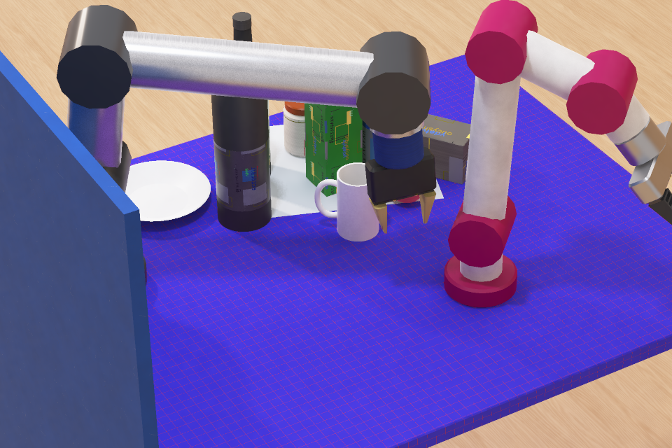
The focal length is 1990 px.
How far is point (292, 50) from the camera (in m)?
2.859
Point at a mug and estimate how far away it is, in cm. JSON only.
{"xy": [351, 204], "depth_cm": 314.5}
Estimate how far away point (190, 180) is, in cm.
330.7
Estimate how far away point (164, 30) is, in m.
5.251
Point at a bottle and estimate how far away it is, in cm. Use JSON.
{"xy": [241, 162], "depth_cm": 313.1}
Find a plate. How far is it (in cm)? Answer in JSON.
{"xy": [166, 189], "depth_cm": 330.3}
